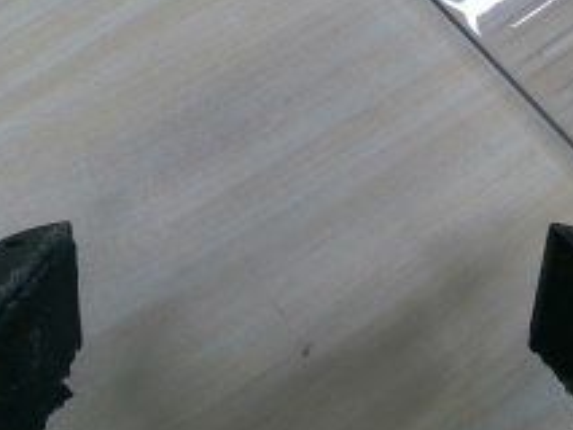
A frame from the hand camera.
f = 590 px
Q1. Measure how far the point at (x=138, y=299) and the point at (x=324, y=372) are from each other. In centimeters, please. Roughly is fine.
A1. It's about 4 cm.

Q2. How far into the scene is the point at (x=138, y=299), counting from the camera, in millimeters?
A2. It's about 122 mm away.

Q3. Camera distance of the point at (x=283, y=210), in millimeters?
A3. Close to 128 mm.

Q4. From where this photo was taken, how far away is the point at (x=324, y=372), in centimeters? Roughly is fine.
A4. The camera is 12 cm from the point at (x=324, y=372).

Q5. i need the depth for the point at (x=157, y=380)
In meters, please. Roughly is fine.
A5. It's about 0.12 m away.

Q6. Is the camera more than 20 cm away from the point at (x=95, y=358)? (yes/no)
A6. No

